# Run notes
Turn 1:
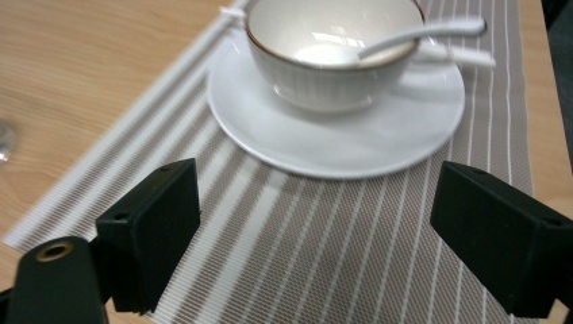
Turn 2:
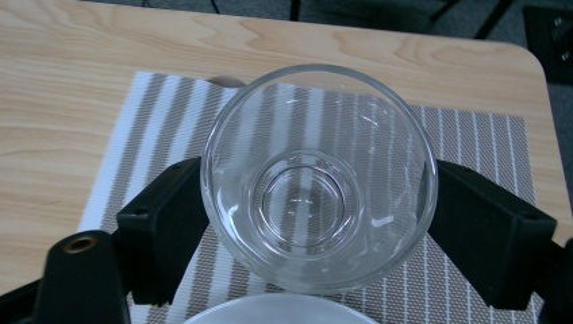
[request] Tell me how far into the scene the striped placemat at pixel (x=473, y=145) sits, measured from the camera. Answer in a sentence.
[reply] From where the picture was taken, the striped placemat at pixel (x=473, y=145) is about 0.213 meters away.
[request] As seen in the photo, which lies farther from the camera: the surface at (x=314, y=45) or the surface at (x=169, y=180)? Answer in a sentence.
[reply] From the camera's viewpoint, the farther of the surface at (x=314, y=45) and the surface at (x=169, y=180) is the surface at (x=314, y=45).
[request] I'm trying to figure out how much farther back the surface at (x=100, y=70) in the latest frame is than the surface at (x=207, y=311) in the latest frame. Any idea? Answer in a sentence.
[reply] From the viewpoint, the surface at (x=100, y=70) in the latest frame is farther than the surface at (x=207, y=311) in the latest frame by approximately 0.070 meters.
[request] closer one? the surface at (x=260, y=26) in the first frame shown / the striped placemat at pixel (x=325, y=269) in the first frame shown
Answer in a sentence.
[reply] Of the surface at (x=260, y=26) in the first frame shown and the striped placemat at pixel (x=325, y=269) in the first frame shown, the one in front from the camera's view is the striped placemat at pixel (x=325, y=269) in the first frame shown.
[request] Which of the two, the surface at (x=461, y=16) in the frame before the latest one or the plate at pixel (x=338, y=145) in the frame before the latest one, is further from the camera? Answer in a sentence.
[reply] Seen from the camera, of the surface at (x=461, y=16) in the frame before the latest one and the plate at pixel (x=338, y=145) in the frame before the latest one the further one is the surface at (x=461, y=16) in the frame before the latest one.
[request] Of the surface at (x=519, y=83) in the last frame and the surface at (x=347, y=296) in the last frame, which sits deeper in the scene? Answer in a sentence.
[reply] Comparing the surface at (x=347, y=296) in the last frame and the surface at (x=519, y=83) in the last frame, the more distant object is the surface at (x=519, y=83) in the last frame.
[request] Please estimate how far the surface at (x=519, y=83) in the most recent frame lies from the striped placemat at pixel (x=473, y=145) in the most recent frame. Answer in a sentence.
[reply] The actual distance between the surface at (x=519, y=83) in the most recent frame and the striped placemat at pixel (x=473, y=145) in the most recent frame is close to 0.071 meters.
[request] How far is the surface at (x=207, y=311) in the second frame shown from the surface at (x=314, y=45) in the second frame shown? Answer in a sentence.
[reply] The vector from the surface at (x=207, y=311) in the second frame shown to the surface at (x=314, y=45) in the second frame shown has a length of 0.205 meters.
